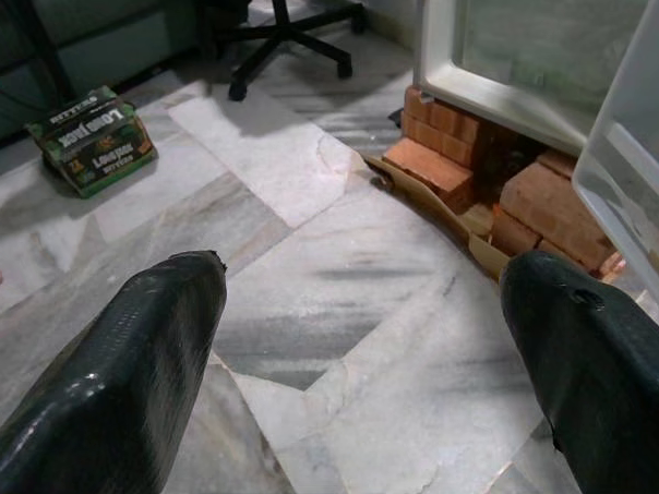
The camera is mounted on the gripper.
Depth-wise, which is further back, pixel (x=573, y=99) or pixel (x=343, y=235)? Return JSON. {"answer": "pixel (x=343, y=235)"}
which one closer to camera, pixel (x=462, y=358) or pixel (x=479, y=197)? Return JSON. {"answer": "pixel (x=462, y=358)"}
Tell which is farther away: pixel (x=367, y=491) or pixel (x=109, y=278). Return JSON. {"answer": "pixel (x=109, y=278)"}
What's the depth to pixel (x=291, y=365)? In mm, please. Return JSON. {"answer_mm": 839}
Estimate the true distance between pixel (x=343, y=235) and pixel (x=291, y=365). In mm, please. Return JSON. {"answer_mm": 327}
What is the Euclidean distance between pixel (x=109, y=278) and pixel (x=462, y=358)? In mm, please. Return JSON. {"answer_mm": 797}
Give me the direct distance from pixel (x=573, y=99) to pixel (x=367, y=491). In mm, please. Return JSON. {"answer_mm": 783}
